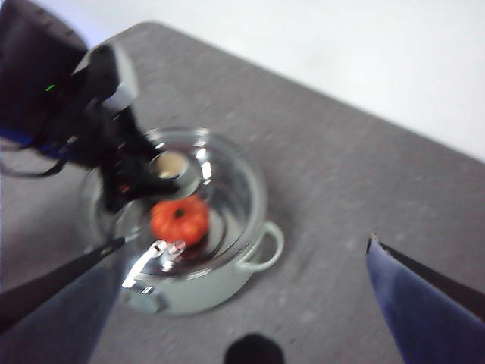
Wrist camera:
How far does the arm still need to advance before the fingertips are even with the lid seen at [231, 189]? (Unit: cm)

37.8

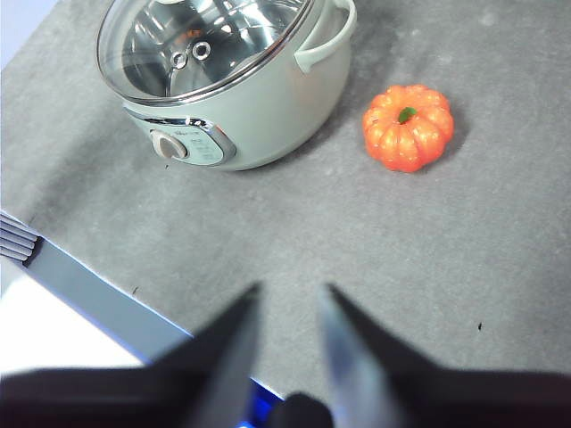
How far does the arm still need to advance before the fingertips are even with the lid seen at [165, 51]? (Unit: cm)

40.4

